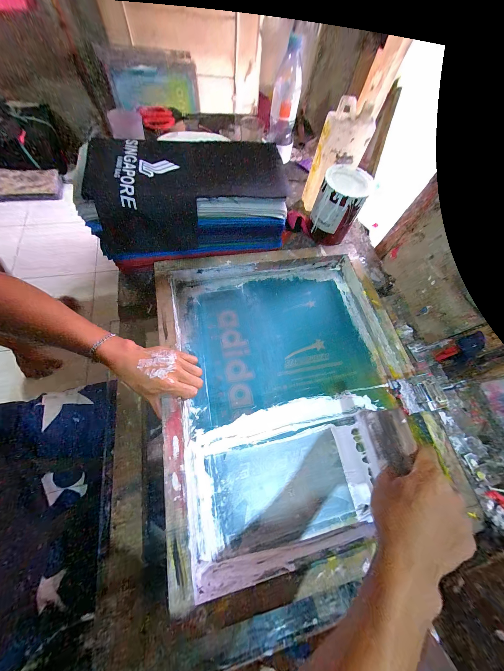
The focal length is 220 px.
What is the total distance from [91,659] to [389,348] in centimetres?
62.4

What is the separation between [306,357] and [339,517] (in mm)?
266

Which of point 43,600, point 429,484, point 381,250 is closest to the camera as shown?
point 429,484

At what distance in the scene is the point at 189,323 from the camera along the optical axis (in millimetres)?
451

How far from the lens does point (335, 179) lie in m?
0.467

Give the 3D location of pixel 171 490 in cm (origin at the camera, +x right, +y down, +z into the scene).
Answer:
(-11.4, 21.8, 30.6)

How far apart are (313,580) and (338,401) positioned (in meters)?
0.248

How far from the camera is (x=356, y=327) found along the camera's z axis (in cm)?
48.1

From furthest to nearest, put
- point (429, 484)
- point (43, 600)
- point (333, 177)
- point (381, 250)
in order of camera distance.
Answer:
point (381, 250) → point (333, 177) → point (43, 600) → point (429, 484)

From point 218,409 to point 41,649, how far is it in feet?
1.140

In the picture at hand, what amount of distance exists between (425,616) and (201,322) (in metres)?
0.455

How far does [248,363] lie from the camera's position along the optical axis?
436mm

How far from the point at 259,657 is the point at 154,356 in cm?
41.9

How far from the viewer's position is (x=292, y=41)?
48.3 centimetres

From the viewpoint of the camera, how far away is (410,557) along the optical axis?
0.637ft

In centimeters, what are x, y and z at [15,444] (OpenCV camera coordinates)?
(-37.0, 17.0, 34.0)

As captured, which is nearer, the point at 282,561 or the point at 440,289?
the point at 282,561

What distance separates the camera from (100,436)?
0.406m

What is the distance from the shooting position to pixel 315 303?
505 millimetres

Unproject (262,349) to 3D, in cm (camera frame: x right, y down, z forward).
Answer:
(2.2, 3.0, 45.4)

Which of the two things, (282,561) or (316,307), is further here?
(316,307)

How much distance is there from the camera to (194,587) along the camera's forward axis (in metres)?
0.271

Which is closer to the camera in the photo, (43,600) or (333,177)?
(43,600)
